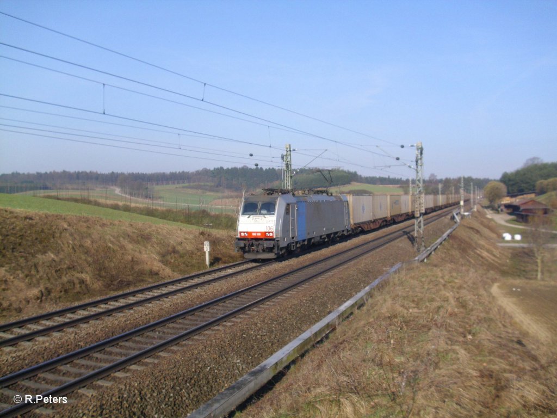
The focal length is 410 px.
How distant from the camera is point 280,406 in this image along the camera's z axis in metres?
5.34

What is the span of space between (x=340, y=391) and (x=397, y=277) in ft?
27.8

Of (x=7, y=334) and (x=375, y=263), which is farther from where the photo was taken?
(x=375, y=263)

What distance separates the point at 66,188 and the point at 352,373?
1560 inches

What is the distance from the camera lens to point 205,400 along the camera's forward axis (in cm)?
594

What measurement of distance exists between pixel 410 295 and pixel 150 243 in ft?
39.1

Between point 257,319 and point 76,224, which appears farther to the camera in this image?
point 76,224

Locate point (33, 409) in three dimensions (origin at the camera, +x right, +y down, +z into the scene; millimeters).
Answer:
(-3237, 2654, 5430)

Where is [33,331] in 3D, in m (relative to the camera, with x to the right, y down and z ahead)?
(-5.03, 2.52, 8.41)

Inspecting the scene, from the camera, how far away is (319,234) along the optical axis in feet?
72.7

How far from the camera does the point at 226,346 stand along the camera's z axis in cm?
781

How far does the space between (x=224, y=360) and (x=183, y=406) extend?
156cm

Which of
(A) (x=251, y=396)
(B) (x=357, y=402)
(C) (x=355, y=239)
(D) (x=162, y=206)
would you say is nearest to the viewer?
(B) (x=357, y=402)

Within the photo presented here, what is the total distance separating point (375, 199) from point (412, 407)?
2954cm

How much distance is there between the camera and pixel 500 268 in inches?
1389

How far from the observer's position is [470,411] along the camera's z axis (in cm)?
475

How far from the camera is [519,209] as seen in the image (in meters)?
60.3

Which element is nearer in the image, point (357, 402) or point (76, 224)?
point (357, 402)

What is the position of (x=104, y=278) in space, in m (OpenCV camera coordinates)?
(-6.09, 2.45, 14.37)

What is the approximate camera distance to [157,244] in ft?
61.0

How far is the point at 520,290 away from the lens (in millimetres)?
24109

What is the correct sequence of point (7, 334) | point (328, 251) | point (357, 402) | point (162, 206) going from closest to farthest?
point (357, 402), point (7, 334), point (328, 251), point (162, 206)

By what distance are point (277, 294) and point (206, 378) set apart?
18.7 ft
